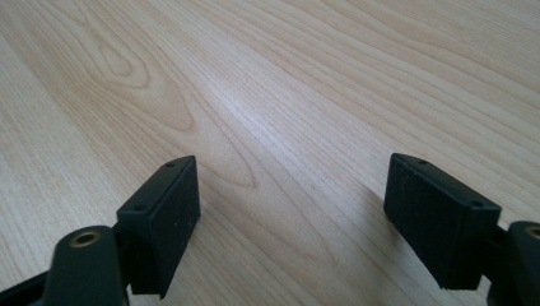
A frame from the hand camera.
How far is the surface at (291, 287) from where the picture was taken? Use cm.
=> 9.7 centimetres
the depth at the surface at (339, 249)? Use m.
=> 0.104 metres
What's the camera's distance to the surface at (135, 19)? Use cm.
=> 16.6 centimetres
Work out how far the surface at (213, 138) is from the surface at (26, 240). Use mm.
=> 80 millimetres
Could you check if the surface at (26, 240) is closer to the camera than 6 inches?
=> yes
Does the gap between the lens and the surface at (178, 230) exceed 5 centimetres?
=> yes
